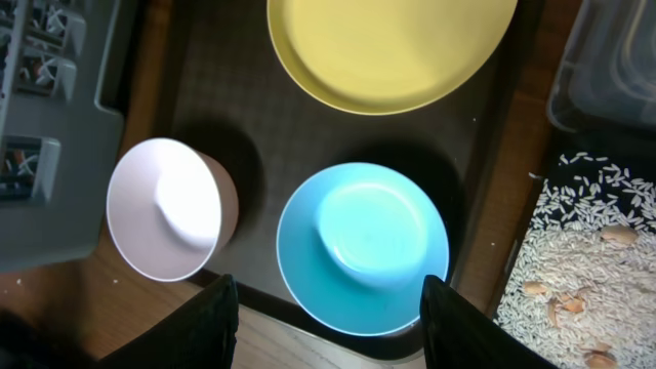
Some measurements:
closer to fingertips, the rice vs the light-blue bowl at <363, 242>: The light-blue bowl.
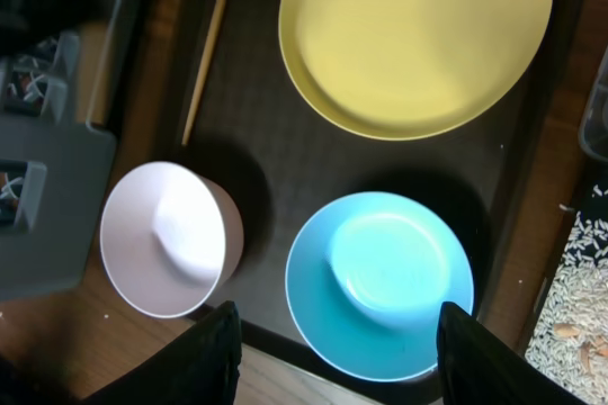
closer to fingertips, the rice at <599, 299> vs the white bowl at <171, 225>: The rice.
